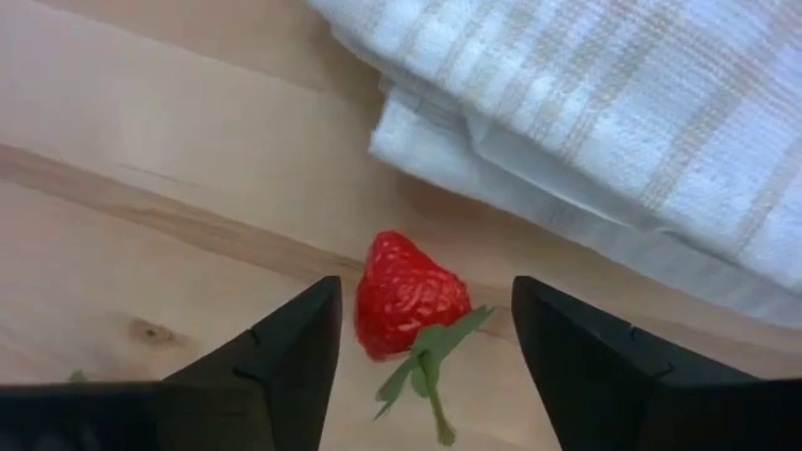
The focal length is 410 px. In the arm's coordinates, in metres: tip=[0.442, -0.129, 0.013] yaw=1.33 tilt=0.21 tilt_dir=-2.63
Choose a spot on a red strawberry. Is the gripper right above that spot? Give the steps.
Red strawberry: pixel (410, 293)
Where the gripper would land: (437, 293)
Offset right in the image: about -0.007 m
Offset up in the image: about 0.002 m
Image right, in the arm's axes = (cos(yaw), sin(yaw)) = (cos(1.33), sin(1.33)) = (0.238, 0.971)
Image up, in the arm's axes = (-sin(yaw), cos(yaw)) = (-0.971, 0.238)
Move = offset right * image right + offset up * image up = -0.007 * (0.238, 0.971) + 0.002 * (-0.971, 0.238) = (-0.004, -0.006) m
Goal = tip + move = (0.442, -0.129) + (-0.004, -0.006) = (0.438, -0.135) m
Length of the move = sqrt((-0.004)^2 + (-0.006)^2) = 0.007 m
Lined up (within 0.02 m)? 0.007 < 0.02, so yes
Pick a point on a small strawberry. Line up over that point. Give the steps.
Small strawberry: pixel (416, 318)
Where the gripper would land: (437, 293)
Offset right in the image: about -0.005 m
Offset up in the image: about -0.003 m
Image right, in the arm's axes = (cos(yaw), sin(yaw)) = (cos(1.33), sin(1.33)) = (0.238, 0.971)
Image up, in the arm's axes = (-sin(yaw), cos(yaw)) = (-0.971, 0.238)
Move = offset right * image right + offset up * image up = -0.005 * (0.238, 0.971) + (-0.003) * (-0.971, 0.238) = (0.002, -0.006) m
Goal = tip + move = (0.442, -0.129) + (0.002, -0.006) = (0.444, -0.135) m
Length of the move = sqrt(0.002^2 + (-0.006)^2) = 0.006 m
Already lined up (within 0.02 m)? 0.006 < 0.02, so yes
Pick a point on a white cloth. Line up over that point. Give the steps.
White cloth: pixel (597, 113)
Where the gripper would land: (437, 293)
Offset right in the image: about 0.034 m
Offset up in the image: about 0.046 m
Image right, in the arm's axes = (cos(yaw), sin(yaw)) = (cos(1.33), sin(1.33)) = (0.238, 0.971)
Image up, in the arm's axes = (-sin(yaw), cos(yaw)) = (-0.971, 0.238)
Move = offset right * image right + offset up * image up = 0.034 * (0.238, 0.971) + 0.046 * (-0.971, 0.238) = (-0.037, 0.044) m
Goal = tip + move = (0.442, -0.129) + (-0.037, 0.044) = (0.405, -0.085) m
Length of the move = sqrt((-0.037)^2 + 0.044^2) = 0.057 m
Already lined up (within 0.02 m)? 0.057 >= 0.02, so no
